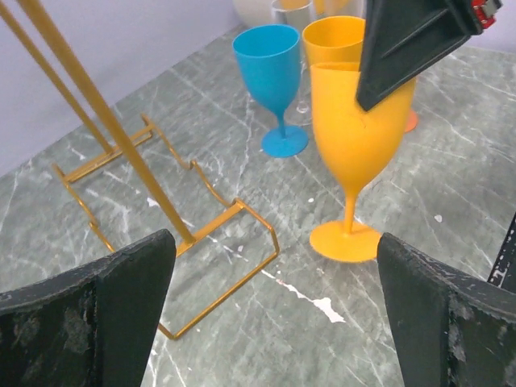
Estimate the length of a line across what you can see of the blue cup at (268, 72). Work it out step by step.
Physical span: about 18.1 cm
Endpoints: (264, 25), (275, 156)
Span in pixels = sqrt((275 - 264)^2 + (156 - 25)^2) = 131 px
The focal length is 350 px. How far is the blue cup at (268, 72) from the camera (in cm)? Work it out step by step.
Distance from the camera = focal length * physical span / span in pixels = 350 * 18.1 / 131 = 48.4 cm
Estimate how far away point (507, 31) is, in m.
0.66
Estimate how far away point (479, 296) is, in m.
0.08
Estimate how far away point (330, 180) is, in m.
0.48
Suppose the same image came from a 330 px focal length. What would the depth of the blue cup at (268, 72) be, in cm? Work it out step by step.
Distance from the camera = focal length * physical span / span in pixels = 330 * 18.1 / 131 = 45.6 cm
